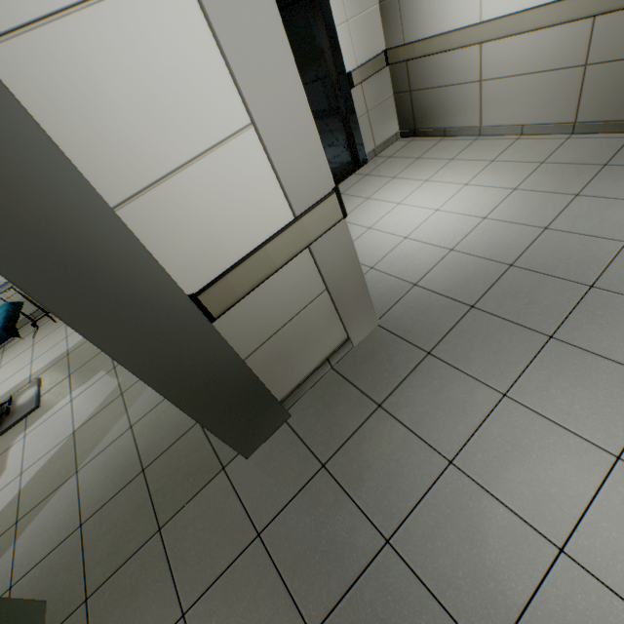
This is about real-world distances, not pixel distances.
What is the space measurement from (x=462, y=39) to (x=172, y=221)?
404 centimetres

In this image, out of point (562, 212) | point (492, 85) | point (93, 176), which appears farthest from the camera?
point (492, 85)

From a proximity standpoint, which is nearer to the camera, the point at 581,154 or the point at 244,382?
the point at 244,382

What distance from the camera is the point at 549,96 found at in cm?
324

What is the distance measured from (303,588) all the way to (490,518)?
943 millimetres

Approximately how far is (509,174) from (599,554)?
3.22 metres

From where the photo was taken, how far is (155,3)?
104 cm

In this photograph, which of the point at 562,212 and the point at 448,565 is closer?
the point at 448,565

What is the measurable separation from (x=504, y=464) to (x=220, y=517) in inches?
63.3

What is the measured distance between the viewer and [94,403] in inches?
121

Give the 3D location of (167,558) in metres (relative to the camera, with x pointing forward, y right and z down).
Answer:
(1.82, -0.84, 1.44)

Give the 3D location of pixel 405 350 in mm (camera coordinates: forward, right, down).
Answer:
(2207, 659, 272)

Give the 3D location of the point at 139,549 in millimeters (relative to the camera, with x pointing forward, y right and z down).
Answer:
(1914, -1056, 1456)

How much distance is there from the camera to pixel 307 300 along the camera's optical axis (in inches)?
77.0

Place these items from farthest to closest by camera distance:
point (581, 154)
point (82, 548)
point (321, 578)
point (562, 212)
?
point (581, 154) > point (562, 212) > point (82, 548) > point (321, 578)

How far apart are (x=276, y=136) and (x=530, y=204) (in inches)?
99.2

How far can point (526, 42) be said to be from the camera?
10.2ft

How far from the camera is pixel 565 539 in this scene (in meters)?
1.30

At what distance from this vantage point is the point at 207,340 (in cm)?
155

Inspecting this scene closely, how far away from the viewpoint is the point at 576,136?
10.6 feet

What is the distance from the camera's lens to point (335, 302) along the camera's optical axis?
6.81ft

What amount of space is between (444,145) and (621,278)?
298 centimetres

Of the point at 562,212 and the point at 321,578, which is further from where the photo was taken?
the point at 562,212
